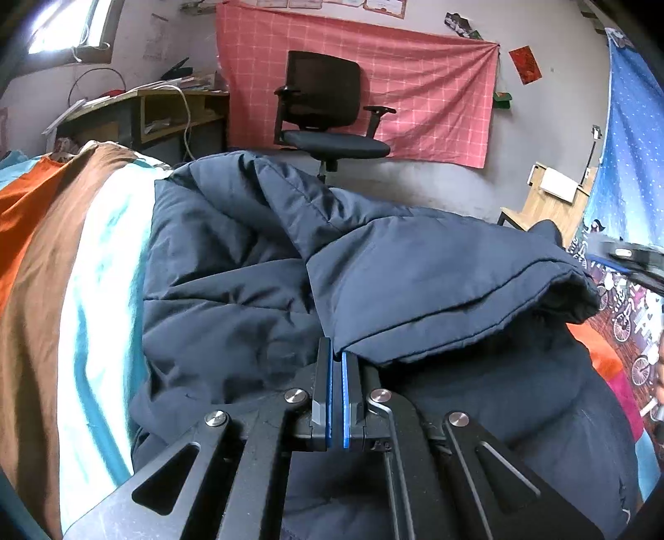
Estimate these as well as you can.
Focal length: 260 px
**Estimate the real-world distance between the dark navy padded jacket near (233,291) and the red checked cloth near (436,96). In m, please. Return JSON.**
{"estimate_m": 1.827}

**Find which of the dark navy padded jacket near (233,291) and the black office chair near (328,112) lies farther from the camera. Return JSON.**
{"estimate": "black office chair"}

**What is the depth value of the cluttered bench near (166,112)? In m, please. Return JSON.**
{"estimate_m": 0.531}

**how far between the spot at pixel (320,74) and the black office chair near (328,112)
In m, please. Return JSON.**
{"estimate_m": 0.237}

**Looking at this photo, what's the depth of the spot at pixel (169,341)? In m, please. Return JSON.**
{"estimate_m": 0.133}

